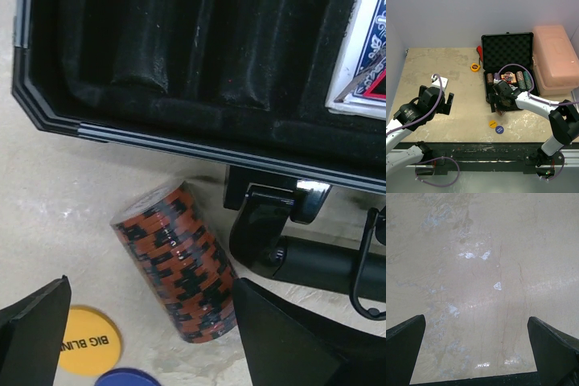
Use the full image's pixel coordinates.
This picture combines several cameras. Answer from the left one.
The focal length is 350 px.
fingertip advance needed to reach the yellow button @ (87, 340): 0.013 meters
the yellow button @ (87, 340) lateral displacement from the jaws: left 0.039 meters
